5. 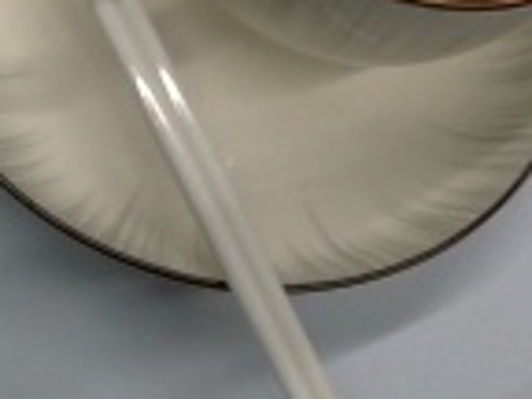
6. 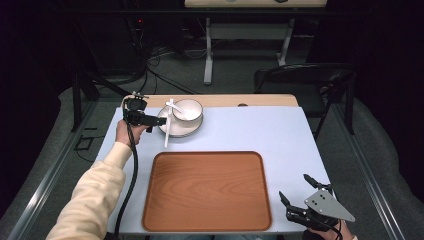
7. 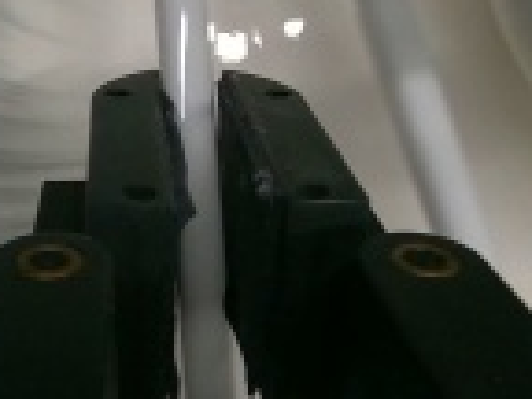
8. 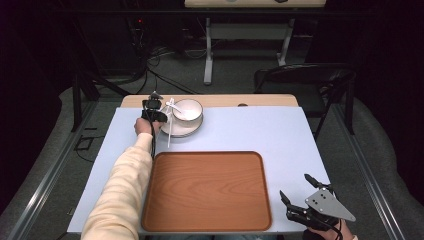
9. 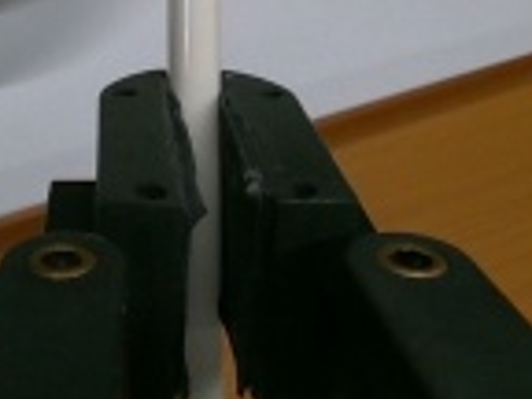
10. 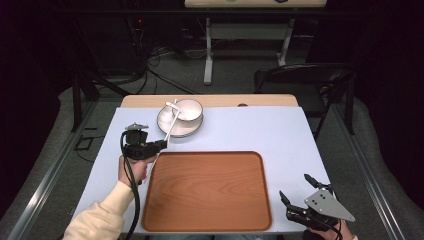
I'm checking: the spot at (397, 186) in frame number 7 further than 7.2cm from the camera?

Yes

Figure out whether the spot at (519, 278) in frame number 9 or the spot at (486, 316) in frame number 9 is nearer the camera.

The spot at (486, 316) in frame number 9 is the nearer one.

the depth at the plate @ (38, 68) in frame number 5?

21.1cm.

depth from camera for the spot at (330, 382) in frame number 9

Looks like 8.6cm.

